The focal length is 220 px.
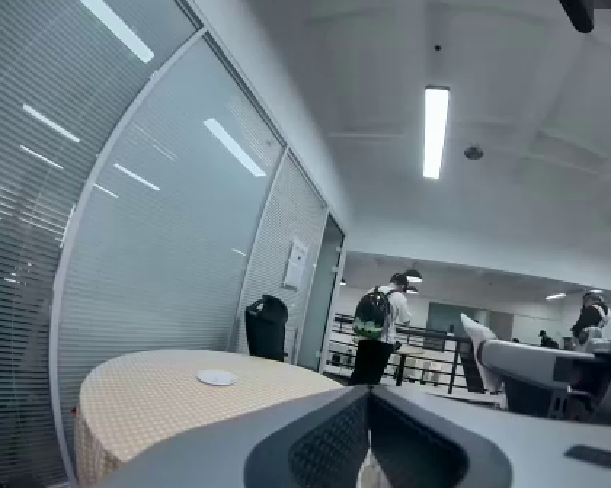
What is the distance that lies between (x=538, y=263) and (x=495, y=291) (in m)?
2.752

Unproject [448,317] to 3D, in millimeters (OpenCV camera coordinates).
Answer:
(3670, 1860, 4661)

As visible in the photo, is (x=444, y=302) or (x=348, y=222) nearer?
(x=348, y=222)

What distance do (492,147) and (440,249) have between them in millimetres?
1662

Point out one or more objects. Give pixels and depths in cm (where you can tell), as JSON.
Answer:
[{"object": "plate", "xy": [216, 379], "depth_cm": 73.6}, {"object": "table", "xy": [156, 405]}]

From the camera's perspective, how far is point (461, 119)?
86.01 inches

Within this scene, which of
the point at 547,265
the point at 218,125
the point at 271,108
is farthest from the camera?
the point at 547,265

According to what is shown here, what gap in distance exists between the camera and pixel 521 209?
8.195 feet

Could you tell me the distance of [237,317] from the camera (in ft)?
5.077

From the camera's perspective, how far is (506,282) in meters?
4.197

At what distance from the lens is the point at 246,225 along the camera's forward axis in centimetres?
159.8

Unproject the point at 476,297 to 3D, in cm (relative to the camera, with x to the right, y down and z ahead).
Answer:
(439.0, 128.4, 446.2)

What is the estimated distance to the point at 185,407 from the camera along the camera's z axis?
0.511 meters

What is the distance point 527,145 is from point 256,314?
3705mm

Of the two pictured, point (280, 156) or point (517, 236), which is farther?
point (517, 236)

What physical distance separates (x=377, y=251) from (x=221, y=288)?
2.584m

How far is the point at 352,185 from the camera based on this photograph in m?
3.545

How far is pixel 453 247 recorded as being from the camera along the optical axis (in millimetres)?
2862
